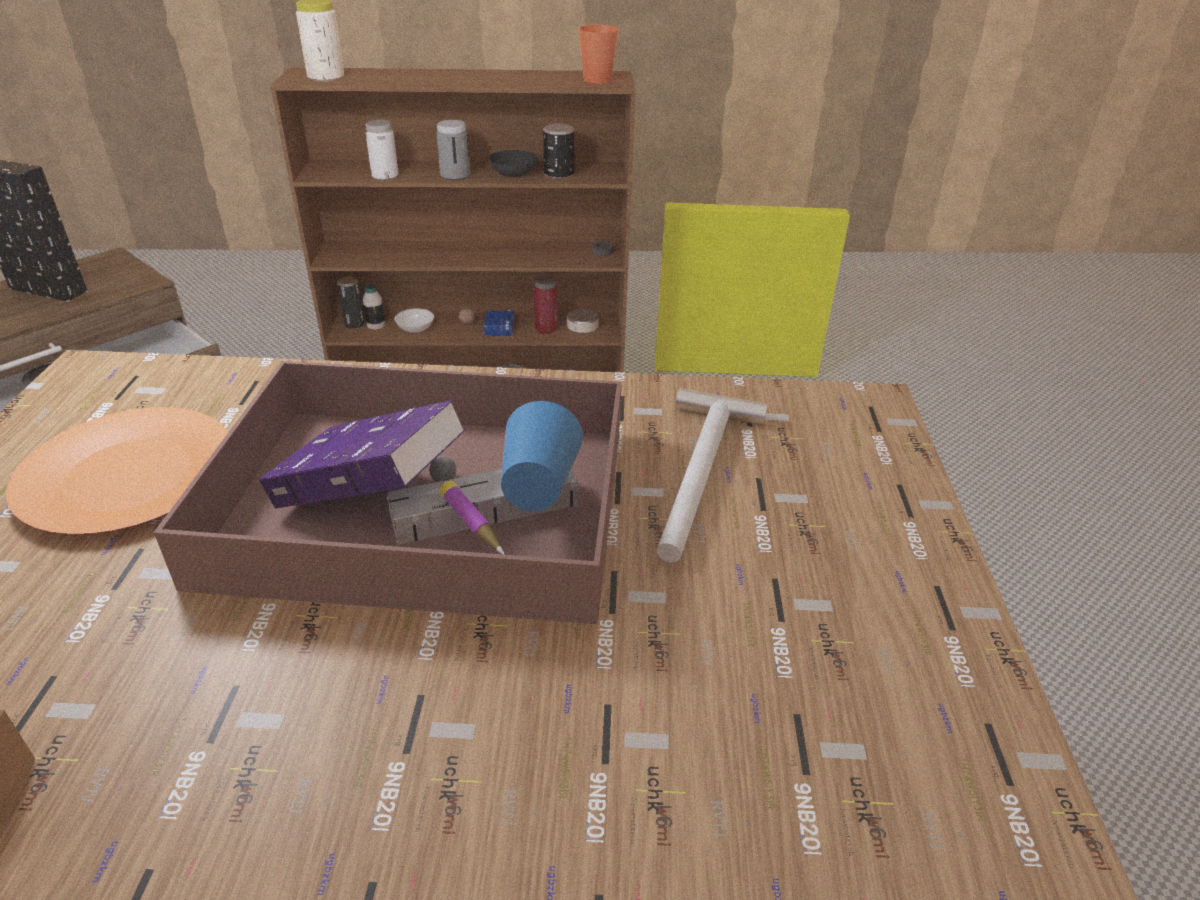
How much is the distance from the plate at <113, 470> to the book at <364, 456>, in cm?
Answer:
The distance of the plate at <113, 470> from the book at <364, 456> is about 34.3 centimetres.
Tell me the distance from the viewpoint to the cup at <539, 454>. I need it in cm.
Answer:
The range from the camera to the cup at <539, 454> is 80.7 centimetres.
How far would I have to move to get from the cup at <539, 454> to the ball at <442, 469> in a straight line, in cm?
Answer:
Straight-line distance, the cup at <539, 454> to the ball at <442, 469>: 16.4 centimetres.
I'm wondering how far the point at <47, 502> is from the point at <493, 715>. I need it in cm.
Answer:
The estimated distance from the point at <47, 502> to the point at <493, 715> is 54.9 centimetres.
